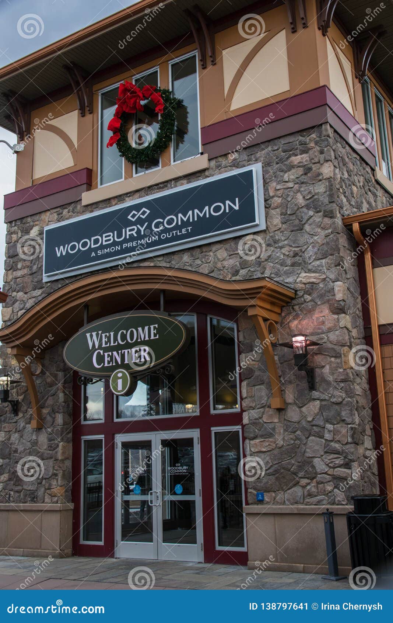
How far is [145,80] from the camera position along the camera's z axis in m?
11.9

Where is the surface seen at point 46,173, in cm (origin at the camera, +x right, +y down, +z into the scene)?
(-320, -295, 1273)

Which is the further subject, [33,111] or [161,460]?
[33,111]

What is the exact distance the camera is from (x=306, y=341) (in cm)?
855

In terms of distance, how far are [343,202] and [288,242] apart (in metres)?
1.10

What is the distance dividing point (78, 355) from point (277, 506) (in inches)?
163

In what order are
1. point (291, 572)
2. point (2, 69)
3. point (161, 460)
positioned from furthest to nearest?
1. point (2, 69)
2. point (161, 460)
3. point (291, 572)

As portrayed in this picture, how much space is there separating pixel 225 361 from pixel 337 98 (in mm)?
4782

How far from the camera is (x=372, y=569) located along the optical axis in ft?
24.3

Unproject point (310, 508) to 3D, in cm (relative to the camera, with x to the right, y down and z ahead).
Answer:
(159, 276, 838)

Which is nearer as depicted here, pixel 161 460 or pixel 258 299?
pixel 258 299

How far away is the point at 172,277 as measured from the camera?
9.52 metres

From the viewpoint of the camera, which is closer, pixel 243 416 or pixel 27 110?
pixel 243 416

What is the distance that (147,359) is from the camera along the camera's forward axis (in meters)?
9.44

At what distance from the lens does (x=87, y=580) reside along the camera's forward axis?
8.58 m

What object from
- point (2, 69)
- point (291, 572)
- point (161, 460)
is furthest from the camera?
point (2, 69)

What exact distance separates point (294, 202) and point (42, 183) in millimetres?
5851

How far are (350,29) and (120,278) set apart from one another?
250 inches

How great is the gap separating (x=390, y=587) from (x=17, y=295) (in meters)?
8.81

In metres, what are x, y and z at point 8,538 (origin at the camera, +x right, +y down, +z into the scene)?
(-3.58, 4.33, 11.39)

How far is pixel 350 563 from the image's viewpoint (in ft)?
26.0

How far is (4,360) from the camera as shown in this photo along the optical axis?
40.7 feet

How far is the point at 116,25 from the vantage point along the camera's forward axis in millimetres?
11172
